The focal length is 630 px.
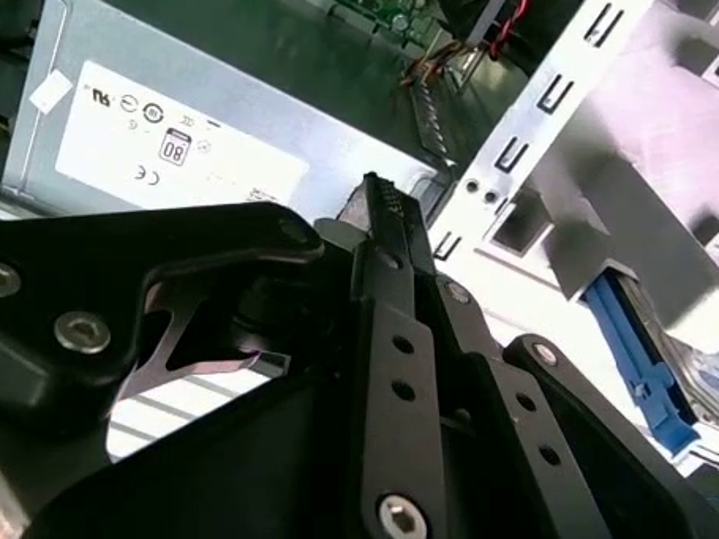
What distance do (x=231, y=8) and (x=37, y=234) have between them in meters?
0.186

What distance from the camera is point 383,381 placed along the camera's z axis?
0.270 feet

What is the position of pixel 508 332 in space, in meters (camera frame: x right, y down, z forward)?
(0.105, 0.045, 0.449)

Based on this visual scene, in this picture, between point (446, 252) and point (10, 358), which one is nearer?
point (10, 358)

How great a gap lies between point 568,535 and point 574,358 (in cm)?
41.4

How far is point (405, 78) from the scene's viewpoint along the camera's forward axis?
26.8cm

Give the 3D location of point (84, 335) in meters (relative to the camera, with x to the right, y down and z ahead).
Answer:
(-0.032, 0.008, 0.072)

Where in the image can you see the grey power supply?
(198, 89)

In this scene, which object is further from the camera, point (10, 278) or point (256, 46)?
point (256, 46)

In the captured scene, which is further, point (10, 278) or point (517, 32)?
point (517, 32)

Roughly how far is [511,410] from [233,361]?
0.048 metres

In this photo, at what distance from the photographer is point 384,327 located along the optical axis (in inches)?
3.75

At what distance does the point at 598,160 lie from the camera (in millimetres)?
371

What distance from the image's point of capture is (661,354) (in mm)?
309

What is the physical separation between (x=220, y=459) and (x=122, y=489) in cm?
1.2

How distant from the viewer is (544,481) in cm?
7.7

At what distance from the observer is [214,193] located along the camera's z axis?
0.708ft

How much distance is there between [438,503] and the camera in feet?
0.220
